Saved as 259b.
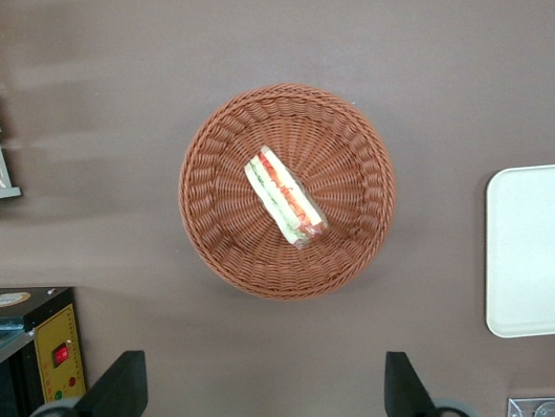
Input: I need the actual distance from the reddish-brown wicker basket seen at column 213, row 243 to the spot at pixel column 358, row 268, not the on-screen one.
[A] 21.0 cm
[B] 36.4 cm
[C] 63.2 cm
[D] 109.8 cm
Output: A
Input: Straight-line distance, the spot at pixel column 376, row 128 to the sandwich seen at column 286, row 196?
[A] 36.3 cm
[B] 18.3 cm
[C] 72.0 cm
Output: B
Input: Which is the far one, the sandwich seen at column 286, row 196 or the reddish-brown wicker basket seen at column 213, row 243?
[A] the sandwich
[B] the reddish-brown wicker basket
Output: B
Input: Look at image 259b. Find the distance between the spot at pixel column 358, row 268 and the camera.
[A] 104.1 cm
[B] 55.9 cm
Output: B
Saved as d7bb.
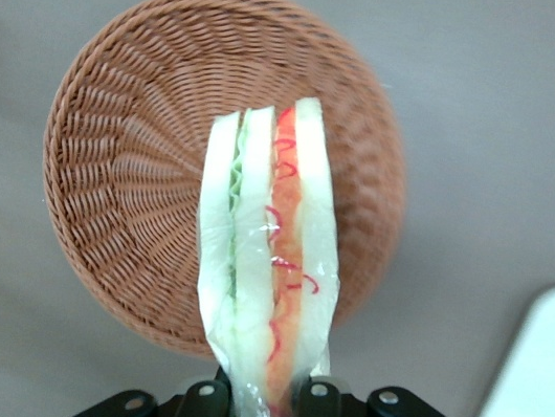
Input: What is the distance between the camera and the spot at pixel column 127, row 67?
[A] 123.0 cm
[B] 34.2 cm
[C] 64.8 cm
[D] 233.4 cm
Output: B
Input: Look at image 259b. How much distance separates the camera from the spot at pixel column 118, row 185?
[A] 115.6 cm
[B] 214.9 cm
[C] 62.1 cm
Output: C
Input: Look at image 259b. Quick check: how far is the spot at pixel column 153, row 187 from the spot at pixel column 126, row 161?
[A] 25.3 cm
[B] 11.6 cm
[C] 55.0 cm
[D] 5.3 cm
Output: D
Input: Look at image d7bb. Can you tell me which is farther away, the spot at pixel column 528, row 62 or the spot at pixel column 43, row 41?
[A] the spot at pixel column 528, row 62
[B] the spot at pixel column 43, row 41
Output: B
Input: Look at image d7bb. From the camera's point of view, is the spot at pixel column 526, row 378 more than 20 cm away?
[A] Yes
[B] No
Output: A
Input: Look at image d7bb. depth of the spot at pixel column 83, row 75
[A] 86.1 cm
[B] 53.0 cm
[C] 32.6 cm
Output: C
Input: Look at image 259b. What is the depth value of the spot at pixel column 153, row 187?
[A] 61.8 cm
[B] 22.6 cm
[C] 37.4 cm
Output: A
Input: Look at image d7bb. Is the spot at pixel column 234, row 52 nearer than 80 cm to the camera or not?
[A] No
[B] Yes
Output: B
